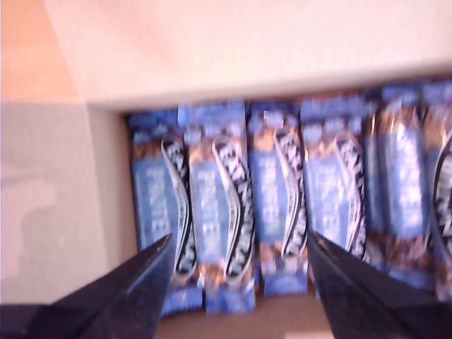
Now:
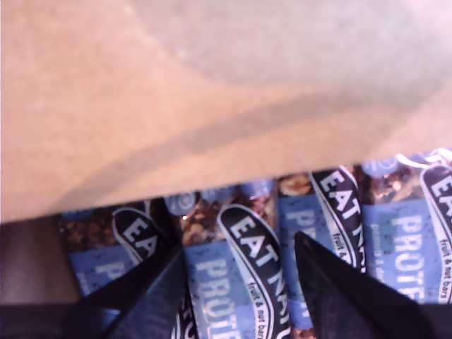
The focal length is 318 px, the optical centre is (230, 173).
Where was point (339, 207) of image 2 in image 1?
[289, 160]
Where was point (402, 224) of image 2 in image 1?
[324, 173]
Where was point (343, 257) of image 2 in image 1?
[290, 192]
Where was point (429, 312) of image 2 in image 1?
on the gripper
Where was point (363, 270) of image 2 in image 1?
[303, 204]
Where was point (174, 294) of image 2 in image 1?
on the gripper
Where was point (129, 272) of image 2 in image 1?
on the gripper
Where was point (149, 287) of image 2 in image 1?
on the gripper
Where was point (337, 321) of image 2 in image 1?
on the gripper
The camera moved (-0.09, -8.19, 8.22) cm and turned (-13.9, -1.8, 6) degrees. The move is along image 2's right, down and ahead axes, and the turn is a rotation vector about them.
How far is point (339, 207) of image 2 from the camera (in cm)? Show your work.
In image 1: (289, 160)
Lens distortion: small
Without the rotation = (289, 160) rotated by (13.9, 1.8, -6) degrees = (296, 73)
Shift in y = 73 - 207 = -134 px
Pixels from centre = 73 - 173 = -100 px
Depth = (focal length × move down - pixels from centre × move ahead) / shift = (318 × (-8.19) - (-100) × 8.22) / (-134) = (-2604.42 - (-822)) / (-134) = -1782.42 / (-134) = 13.3 cm
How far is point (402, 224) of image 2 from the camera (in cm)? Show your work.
In image 1: (324, 173)
Lens distortion: small
Without the rotation = (324, 173) rotated by (13.9, 1.8, -6) degrees = (334, 83)
Shift in y = 83 - 224 = -141 px
Pixels from centre = 83 - 173 = -90 px
Depth = (focal length × move down - pixels from centre × move ahead) / shift = (318 × (-8.19) - (-90) × 8.22) / (-141) = (-2604.42 - (-739.8)) / (-141) = -1864.62 / (-141) = 13.2 cm
